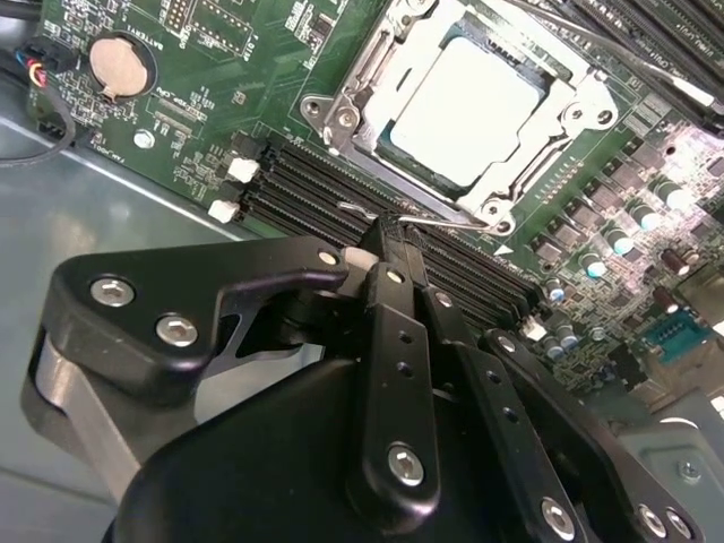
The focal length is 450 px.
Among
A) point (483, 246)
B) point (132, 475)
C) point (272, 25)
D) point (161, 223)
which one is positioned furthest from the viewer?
point (483, 246)

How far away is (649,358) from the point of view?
0.747ft

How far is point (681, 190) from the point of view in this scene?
6.78 inches

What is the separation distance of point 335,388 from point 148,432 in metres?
0.030

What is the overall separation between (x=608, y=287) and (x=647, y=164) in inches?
2.57

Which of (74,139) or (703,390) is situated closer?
(74,139)

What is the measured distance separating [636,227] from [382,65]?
5.08 inches

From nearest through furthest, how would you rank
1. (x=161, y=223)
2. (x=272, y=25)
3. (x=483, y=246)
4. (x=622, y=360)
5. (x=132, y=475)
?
(x=132, y=475)
(x=272, y=25)
(x=161, y=223)
(x=483, y=246)
(x=622, y=360)

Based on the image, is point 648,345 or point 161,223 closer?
point 161,223

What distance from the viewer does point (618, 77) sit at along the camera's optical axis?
0.518 ft

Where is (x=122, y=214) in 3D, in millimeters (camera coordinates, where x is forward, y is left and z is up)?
(170, 90, 21)

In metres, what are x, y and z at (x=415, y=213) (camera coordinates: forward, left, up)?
(0.193, -0.024, 0.024)

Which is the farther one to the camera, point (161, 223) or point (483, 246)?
point (483, 246)

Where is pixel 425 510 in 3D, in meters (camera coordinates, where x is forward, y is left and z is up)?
(0.059, -0.009, -0.032)

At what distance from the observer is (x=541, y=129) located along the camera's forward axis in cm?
16.4

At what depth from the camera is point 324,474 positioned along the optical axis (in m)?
0.063

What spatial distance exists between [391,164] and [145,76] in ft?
0.312

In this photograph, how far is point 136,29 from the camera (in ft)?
0.512

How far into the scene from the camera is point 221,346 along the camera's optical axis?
0.091 m

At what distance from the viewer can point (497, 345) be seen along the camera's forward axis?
115mm

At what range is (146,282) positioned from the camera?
7.5 centimetres

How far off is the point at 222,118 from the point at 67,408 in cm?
13.0
